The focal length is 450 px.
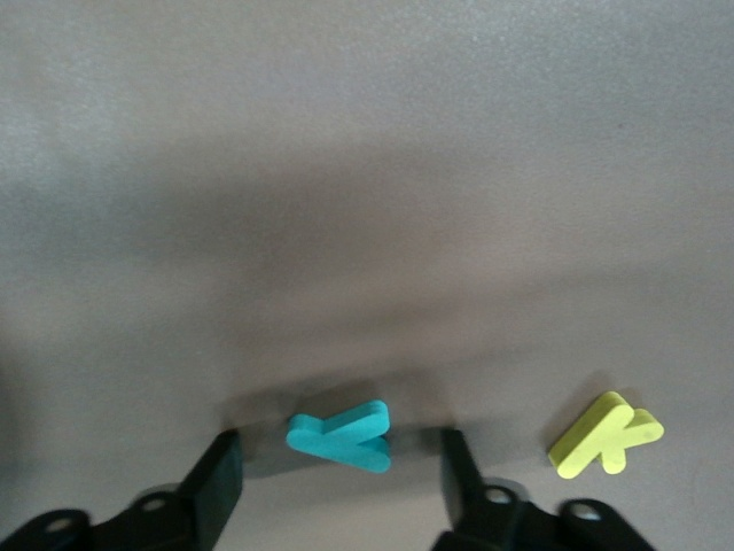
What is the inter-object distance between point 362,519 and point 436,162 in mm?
128

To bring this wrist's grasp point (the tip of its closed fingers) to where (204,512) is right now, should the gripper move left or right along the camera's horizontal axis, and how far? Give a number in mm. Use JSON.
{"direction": "left", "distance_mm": 36}

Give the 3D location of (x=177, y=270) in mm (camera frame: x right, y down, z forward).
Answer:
(-55, -3, 126)

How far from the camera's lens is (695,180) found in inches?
4.81

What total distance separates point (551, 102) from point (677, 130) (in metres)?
0.04

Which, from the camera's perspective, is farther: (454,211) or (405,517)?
(405,517)

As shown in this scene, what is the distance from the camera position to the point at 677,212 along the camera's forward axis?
4.92 inches

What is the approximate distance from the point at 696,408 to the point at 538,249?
8.3 cm

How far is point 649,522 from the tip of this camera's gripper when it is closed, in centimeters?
11.9

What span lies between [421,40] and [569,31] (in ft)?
0.12

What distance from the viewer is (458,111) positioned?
0.11 meters

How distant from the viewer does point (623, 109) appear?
11.5 cm

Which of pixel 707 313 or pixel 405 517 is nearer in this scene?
pixel 707 313

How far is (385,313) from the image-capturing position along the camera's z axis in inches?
5.24

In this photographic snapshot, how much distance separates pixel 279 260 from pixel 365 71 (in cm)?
5.5

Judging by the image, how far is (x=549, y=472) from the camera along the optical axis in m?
0.16

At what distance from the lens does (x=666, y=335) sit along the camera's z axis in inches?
5.46

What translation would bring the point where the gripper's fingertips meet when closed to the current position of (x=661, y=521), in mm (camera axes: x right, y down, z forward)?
(120, 29, 2)

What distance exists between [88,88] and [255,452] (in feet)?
0.38

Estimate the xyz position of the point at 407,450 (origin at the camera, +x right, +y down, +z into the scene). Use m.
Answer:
(0.013, 0.058, 0.151)

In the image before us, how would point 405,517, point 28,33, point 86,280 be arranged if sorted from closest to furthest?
point 28,33 → point 86,280 → point 405,517

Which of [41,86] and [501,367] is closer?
[41,86]

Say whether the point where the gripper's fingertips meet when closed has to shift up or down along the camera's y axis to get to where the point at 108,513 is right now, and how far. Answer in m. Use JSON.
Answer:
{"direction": "down", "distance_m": 0.020}

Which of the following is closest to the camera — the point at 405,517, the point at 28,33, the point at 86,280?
the point at 28,33

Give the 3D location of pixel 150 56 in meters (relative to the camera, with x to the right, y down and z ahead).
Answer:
(-0.054, -0.055, 0.108)

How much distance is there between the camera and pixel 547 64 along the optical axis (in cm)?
11.1

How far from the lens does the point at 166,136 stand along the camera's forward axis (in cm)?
11.4
